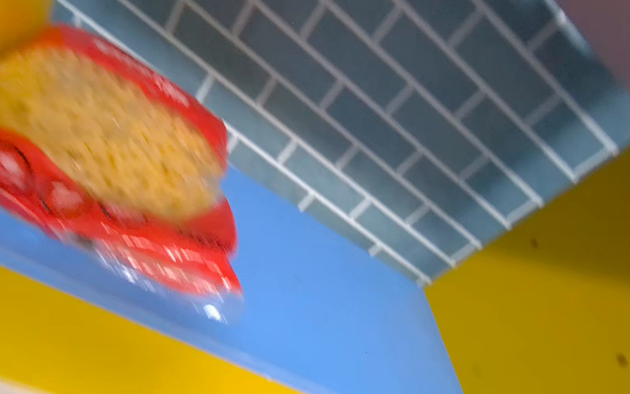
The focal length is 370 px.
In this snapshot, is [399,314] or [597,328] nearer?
[597,328]

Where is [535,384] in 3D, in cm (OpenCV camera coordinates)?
(19.4, 16.0, 35.8)

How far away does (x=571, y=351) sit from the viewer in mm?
354

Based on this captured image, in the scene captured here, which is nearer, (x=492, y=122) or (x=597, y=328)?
(x=597, y=328)

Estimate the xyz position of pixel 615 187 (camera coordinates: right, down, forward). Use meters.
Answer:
(0.269, -0.003, 0.404)

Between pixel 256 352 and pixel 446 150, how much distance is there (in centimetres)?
34.7

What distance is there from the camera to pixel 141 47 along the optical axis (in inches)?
16.21

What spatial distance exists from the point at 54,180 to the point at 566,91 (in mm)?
492

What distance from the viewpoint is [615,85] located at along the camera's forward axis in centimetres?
45.8

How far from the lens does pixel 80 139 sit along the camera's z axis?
0.622ft

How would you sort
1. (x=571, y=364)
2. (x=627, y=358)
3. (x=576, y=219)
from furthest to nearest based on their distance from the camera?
1. (x=576, y=219)
2. (x=571, y=364)
3. (x=627, y=358)

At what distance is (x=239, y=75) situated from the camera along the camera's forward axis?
433 millimetres

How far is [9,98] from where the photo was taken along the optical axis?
17.4 centimetres

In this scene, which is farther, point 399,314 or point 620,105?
point 620,105

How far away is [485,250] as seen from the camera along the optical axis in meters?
0.47

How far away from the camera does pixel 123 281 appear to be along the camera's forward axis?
0.20 meters

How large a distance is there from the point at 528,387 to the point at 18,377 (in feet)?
1.44

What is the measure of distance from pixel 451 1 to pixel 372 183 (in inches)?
7.63

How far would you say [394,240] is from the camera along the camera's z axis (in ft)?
1.81

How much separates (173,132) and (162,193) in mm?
59

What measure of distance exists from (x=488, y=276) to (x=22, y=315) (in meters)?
0.47

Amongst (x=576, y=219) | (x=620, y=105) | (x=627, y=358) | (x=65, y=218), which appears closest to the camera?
(x=65, y=218)

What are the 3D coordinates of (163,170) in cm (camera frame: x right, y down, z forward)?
(-9.9, -1.5, 22.6)
